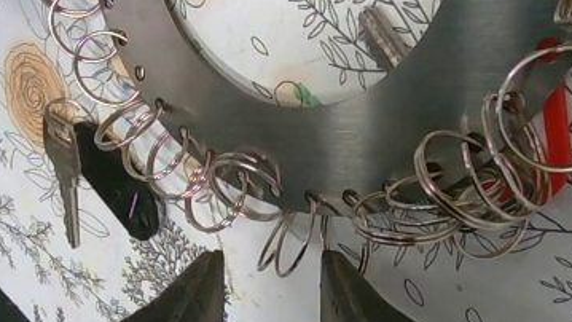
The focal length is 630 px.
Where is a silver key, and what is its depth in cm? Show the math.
Pixel: (58, 129)
Opposite edges: (53, 110), (79, 231)
Span in the image = sqrt((79 - 53)^2 + (231 - 110)^2) = 124 px
True span ≈ 4.7 cm
Distance from the camera = focal length * true span / span in the image = 630 * 4.7 / 124 = 23.9 cm
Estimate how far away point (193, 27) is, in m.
0.168
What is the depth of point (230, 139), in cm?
16.9
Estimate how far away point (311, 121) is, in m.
0.151
